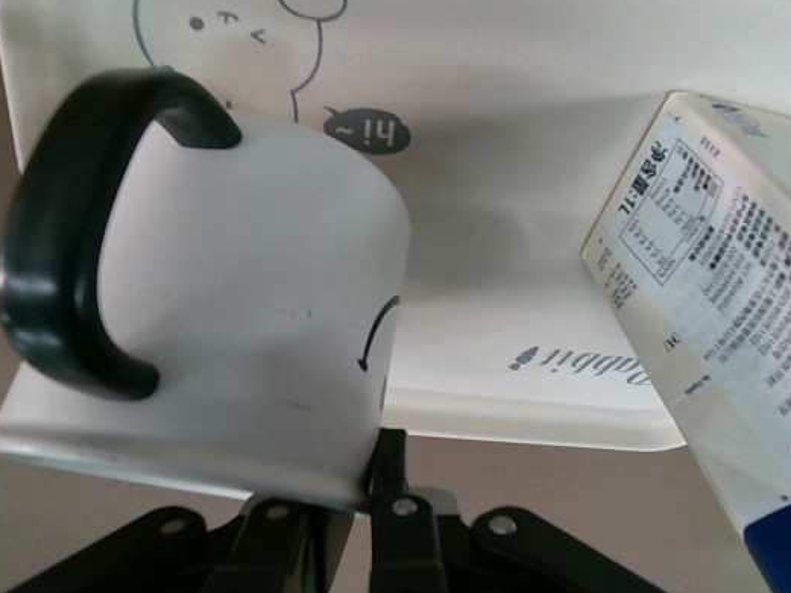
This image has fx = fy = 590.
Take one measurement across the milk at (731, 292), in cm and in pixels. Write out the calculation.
Real size ≈ 12.4 cm
Edge pixels: (731, 102), (731, 519)
Apparent size = 519 − 102 = 417 px
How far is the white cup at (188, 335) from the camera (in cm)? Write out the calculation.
Real size ≈ 7.7 cm
Edge pixels: (165, 485), (225, 109)
Apparent size = √((225 − 165)² + (485 − 109)²) = 381 px
Depth = focal length × real size ÷ apparent size = 590 × 7.7 ÷ 381 = 11.9 cm
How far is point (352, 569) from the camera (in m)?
0.371
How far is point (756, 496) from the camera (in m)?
0.145
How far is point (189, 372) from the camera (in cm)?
11.7
